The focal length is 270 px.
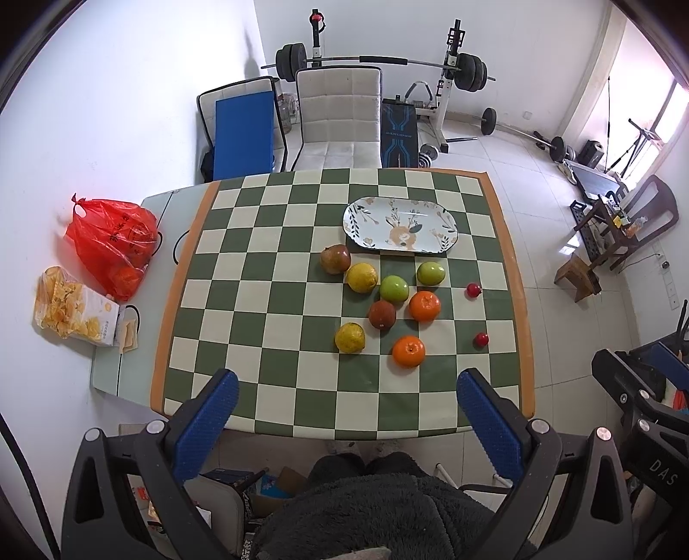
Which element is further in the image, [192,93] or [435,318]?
[192,93]

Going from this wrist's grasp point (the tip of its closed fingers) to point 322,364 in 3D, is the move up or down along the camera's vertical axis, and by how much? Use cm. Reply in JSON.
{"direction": "down", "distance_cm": 10.3}

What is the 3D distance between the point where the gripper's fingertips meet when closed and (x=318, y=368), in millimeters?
384

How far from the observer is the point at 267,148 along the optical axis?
102.3 cm

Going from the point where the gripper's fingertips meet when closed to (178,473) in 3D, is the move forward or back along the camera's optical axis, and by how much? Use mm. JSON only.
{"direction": "back", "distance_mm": 74}

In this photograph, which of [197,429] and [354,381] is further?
[354,381]

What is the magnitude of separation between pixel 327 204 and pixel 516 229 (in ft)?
4.844

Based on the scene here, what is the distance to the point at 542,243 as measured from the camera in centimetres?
144.4

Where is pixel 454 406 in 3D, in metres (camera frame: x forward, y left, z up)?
(0.453, -0.211, -0.223)

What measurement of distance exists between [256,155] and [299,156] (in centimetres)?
22.5

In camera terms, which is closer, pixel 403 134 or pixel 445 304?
pixel 445 304

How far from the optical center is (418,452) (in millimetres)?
1000

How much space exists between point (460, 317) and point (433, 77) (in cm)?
220.3

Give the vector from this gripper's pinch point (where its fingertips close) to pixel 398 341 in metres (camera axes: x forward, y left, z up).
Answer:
(0.345, -0.096, -0.055)

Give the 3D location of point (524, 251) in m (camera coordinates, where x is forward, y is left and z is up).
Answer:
(1.416, -1.146, 0.267)

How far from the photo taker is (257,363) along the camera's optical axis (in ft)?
1.633

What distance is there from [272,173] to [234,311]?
1.407 ft

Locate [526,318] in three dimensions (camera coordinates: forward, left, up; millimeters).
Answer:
(514, -419, -61)

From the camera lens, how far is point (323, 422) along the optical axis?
452mm

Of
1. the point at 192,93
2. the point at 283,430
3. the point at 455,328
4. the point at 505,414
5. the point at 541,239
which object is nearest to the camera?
the point at 505,414

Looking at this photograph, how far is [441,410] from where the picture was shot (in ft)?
1.483

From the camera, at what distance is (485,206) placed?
2.111 feet

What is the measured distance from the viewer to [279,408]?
1.518 feet

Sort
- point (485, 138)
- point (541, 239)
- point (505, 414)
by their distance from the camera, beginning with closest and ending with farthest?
point (505, 414) < point (541, 239) < point (485, 138)

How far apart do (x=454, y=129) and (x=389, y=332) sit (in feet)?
7.620

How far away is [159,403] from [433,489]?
1.911ft

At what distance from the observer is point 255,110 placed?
3.071ft
